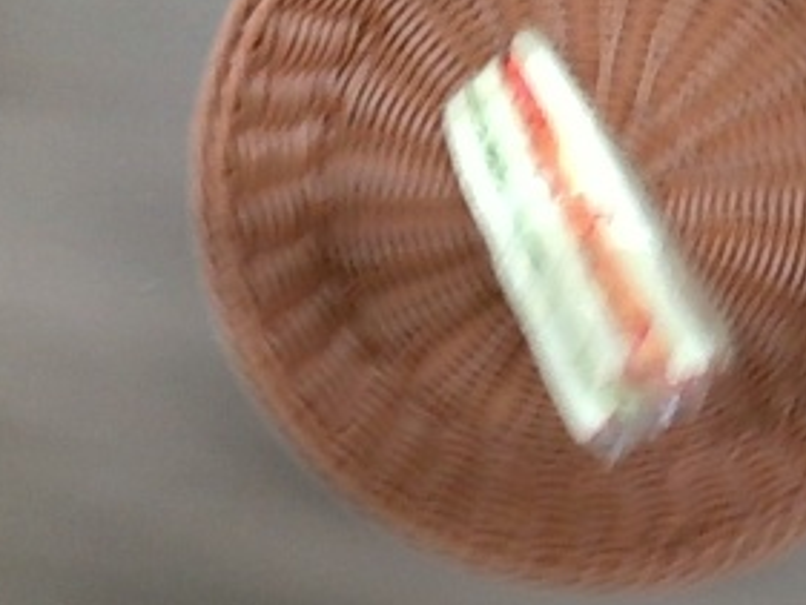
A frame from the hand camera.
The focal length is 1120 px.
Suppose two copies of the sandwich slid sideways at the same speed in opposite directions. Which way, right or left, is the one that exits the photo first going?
right
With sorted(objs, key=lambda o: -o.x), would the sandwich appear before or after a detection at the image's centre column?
before
